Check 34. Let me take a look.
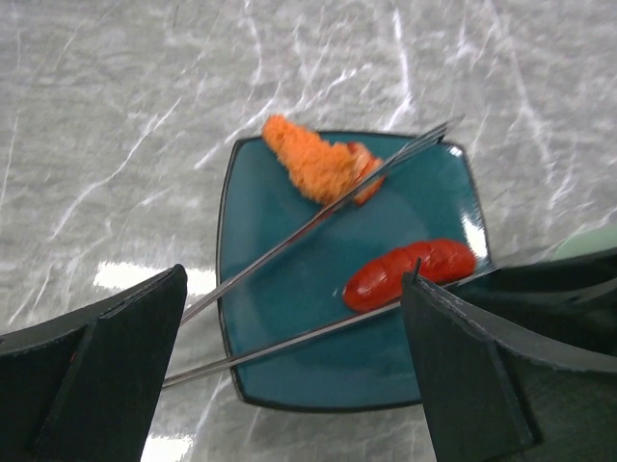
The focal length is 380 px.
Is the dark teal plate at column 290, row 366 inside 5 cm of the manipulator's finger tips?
No.
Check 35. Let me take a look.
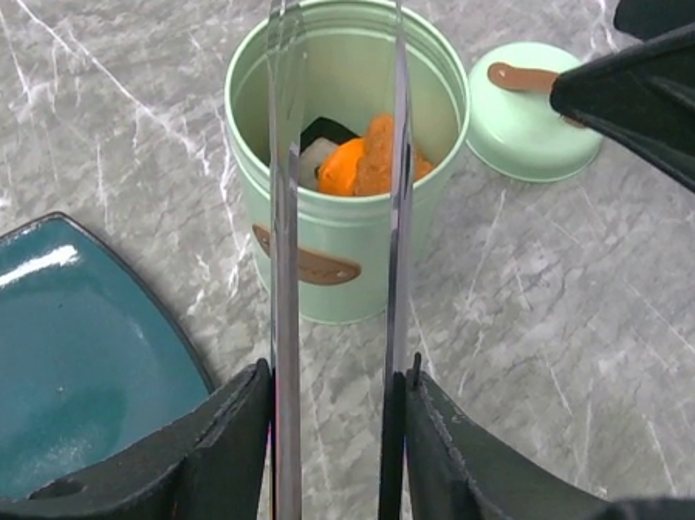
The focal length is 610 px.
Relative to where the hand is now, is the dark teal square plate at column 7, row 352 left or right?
Left.
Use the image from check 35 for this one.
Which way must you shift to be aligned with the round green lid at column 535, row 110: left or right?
Right.
